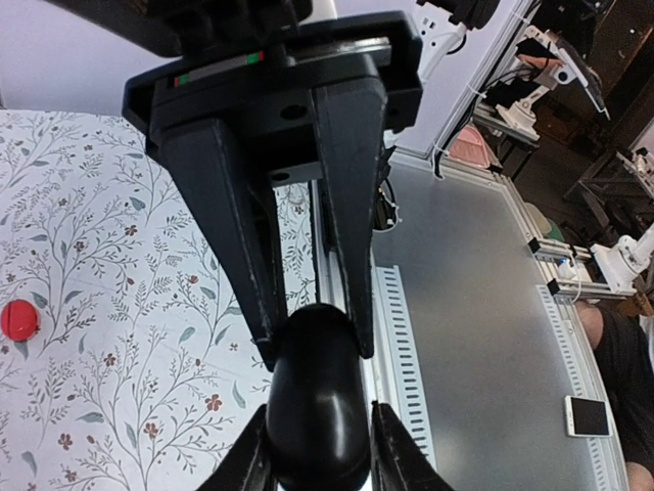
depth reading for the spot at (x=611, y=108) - 122.2 inches
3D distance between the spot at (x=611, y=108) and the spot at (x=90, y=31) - 195.6 inches
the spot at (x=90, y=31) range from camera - 18.1 inches
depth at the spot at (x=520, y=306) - 22.0 inches
